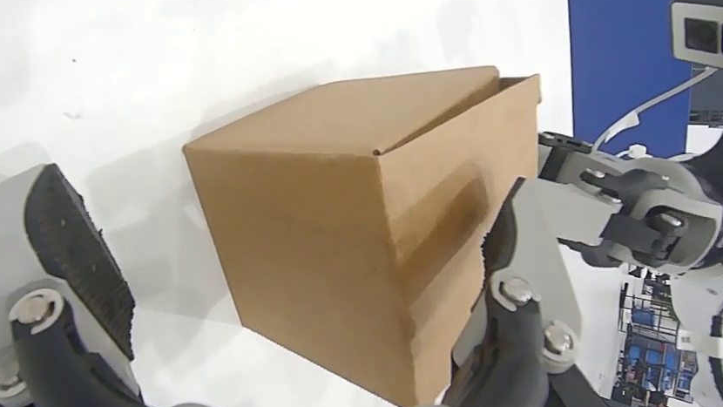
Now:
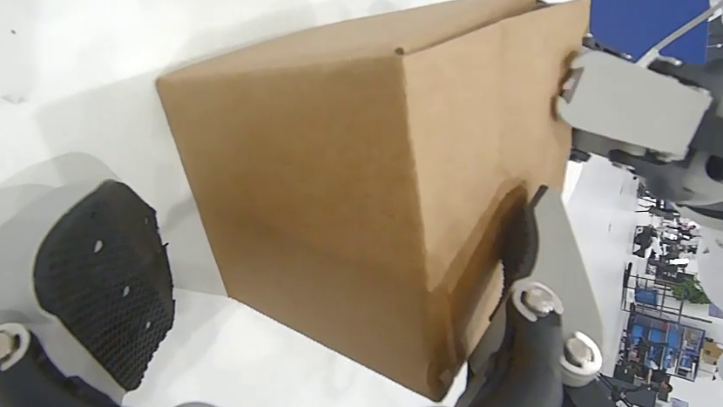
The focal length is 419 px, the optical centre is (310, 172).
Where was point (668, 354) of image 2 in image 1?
[666, 375]
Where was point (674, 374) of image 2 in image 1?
[672, 396]
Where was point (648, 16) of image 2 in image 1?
[635, 40]
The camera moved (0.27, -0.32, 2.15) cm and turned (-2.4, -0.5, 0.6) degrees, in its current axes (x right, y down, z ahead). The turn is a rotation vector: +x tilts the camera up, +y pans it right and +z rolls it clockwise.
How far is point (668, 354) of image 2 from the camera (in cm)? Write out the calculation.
In image 1: (666, 375)
Lens distortion: too large to triangulate
Estimated depth ≈ 492.4 cm
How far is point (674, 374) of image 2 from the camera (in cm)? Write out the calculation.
In image 1: (672, 396)
Lens distortion: too large to triangulate
Estimated depth ≈ 482.6 cm
